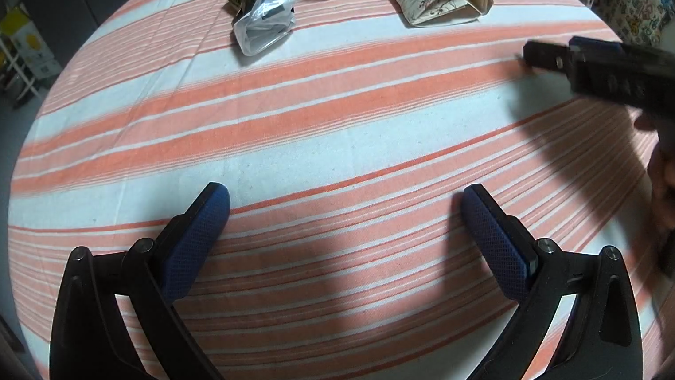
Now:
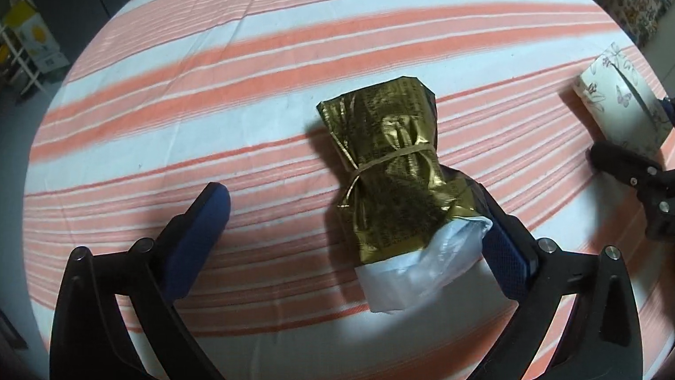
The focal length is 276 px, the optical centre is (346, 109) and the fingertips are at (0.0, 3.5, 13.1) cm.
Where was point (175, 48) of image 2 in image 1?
[129, 90]
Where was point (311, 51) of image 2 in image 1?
[256, 102]
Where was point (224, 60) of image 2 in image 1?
[170, 110]
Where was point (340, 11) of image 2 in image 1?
[295, 48]
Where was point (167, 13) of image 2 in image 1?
[128, 45]
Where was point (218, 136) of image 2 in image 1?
[158, 199]
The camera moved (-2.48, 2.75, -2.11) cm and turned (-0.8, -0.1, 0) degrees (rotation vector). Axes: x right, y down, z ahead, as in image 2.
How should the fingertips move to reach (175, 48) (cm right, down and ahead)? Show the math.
In image 1: (129, 90)
Lens distortion: too large to triangulate
Estimated depth: about 15.9 cm
Right of the camera: about -11.7 cm
Down from the camera: about -4.2 cm
Offset = (right, down, depth) - fingertips = (-11.7, -4.2, 15.9) - (0.0, 3.5, 13.1) = (-11.7, -7.7, 2.8) cm
Would the fingertips close on that exact spot? no
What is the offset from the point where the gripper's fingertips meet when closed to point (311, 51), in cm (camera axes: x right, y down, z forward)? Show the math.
In image 1: (256, 102)
Lens distortion: small
Without the rotation = (256, 102) rotated by (0.8, 0.1, 0) degrees = (256, 98)
Shift in x = 256 - 311 = -55 px
Pixels from centre = 256 - 346 = -90 px
Depth = (focal length * move right - pixels from centre * move ahead) / shift = (276 * (-2.48) - (-90) * (-2.11)) / (-55) = (-684.48 - 189.9) / (-55) = -874.38 / (-55) = 15.9 cm
Right of the camera = (x - centre x) * depth / focal length = (311 - 346) * 15.9 / 276 = -2.0 cm
Down from the camera = (y - centre y) * depth / focal length = (51 - 109) * 15.9 / 276 = -3.3 cm
Offset = (right, down, depth) - fingertips = (-2.0, -3.3, 15.9) - (0.0, 3.5, 13.1) = (-2.0, -6.8, 2.8) cm
Would the fingertips close on that exact spot? no
